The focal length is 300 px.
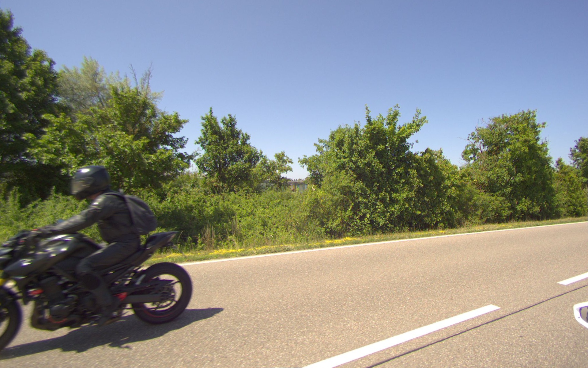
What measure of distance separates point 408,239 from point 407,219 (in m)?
4.20

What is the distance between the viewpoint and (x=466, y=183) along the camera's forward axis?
1566 centimetres

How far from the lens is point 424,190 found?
1330cm

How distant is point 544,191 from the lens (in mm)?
18802

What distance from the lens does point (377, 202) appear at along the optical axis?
11.7m

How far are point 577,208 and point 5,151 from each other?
104ft

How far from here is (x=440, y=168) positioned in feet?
46.4

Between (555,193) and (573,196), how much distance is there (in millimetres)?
3572

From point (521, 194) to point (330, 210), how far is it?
46.0 feet

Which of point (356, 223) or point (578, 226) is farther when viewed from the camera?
point (578, 226)

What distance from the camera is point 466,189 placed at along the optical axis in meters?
15.6

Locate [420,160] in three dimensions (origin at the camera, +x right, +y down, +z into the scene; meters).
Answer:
(5.32, -1.06, 12.88)

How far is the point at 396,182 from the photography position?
12.5m

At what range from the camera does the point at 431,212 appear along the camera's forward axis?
1331cm

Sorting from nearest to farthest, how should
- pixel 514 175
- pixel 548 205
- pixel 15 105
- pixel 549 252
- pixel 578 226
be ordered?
pixel 549 252 < pixel 15 105 < pixel 578 226 < pixel 514 175 < pixel 548 205

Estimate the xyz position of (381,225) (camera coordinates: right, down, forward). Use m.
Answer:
(3.29, 1.47, 11.71)

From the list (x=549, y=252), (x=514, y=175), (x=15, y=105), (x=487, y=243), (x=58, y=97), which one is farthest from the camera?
(x=514, y=175)

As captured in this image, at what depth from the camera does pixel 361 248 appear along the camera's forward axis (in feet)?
23.5

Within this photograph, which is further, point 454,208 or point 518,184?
point 518,184

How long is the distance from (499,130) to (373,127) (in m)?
10.0

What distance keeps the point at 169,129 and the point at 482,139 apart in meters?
17.0

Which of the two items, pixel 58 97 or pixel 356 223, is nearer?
pixel 356 223

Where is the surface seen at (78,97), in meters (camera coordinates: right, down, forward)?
(-10.08, -3.92, 13.98)
